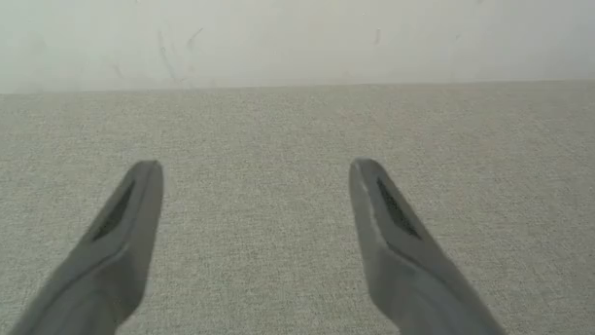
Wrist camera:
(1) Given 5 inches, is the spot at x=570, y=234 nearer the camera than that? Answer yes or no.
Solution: No
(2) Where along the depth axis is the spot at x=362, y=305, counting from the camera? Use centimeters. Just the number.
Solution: 25.2
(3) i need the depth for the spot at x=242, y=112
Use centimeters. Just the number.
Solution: 40.7
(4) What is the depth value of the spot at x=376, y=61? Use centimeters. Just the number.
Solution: 63.0
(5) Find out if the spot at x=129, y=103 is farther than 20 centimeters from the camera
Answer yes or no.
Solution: Yes
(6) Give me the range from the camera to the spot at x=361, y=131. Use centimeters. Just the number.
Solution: 38.3
